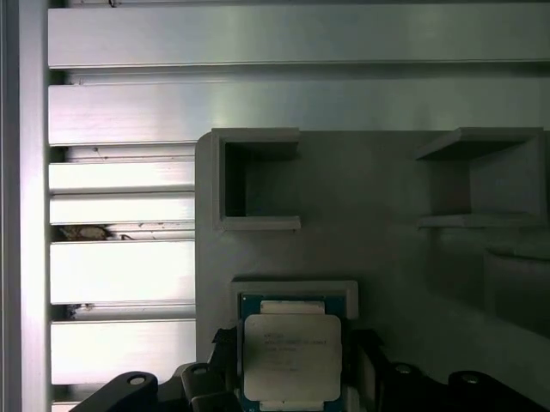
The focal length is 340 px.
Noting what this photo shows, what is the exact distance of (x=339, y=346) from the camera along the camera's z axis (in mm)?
149

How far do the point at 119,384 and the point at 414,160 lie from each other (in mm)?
152

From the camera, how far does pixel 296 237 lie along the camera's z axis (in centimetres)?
16.5

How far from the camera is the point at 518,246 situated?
0.167 metres

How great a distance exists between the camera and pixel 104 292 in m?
0.170

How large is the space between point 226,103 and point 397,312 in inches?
5.28

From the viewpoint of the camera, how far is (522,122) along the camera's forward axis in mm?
173

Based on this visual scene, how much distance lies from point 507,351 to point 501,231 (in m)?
0.059

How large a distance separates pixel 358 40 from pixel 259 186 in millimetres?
92

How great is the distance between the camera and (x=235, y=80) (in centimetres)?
17.6

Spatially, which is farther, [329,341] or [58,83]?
[58,83]

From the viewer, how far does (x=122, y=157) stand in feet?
0.567

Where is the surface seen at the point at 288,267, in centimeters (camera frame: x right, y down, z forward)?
(0.6, 2.8, 16.4)

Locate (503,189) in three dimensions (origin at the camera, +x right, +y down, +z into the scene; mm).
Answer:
(97, -9, 143)

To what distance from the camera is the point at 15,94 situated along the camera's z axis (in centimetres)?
17.2

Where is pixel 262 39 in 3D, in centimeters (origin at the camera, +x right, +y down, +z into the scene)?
(-0.6, -8.8, 17.3)

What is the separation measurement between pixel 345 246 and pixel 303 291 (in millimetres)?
31

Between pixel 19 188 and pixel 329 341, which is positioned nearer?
pixel 329 341

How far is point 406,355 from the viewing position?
16.5 centimetres
